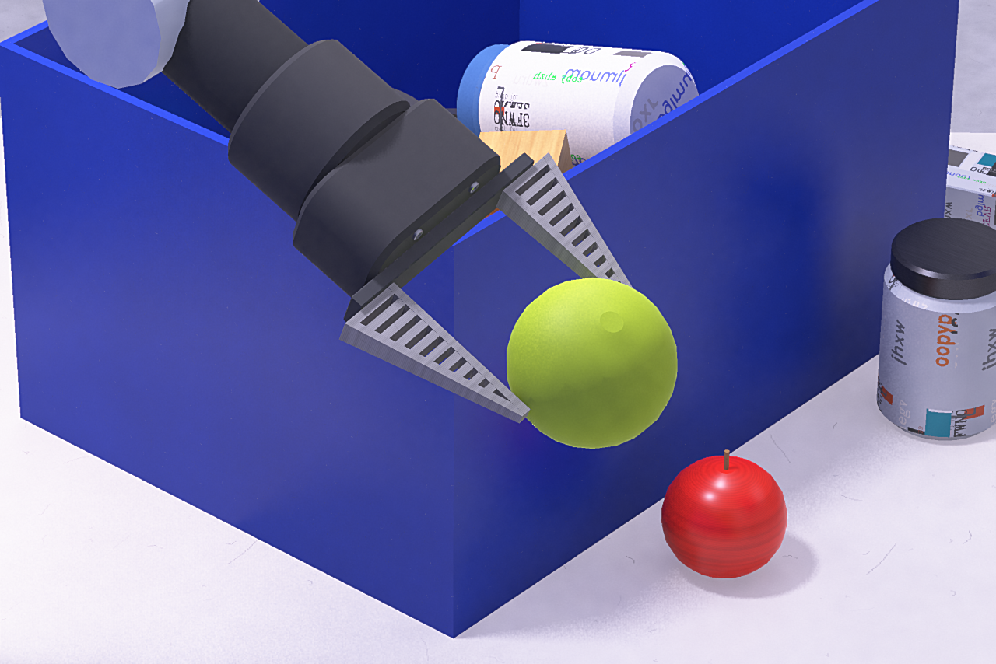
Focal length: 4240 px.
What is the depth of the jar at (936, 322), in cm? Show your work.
Real size ≈ 11.4 cm
Edge pixels: (936, 218), (936, 439)
Size in pixels = 439 − 218 = 221 px
Depth = focal length × real size ÷ size in pixels = 4240 × 11.4 ÷ 221 = 218.7 cm
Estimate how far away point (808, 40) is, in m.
2.11
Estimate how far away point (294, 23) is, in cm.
226.7
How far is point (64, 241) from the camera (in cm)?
212.8
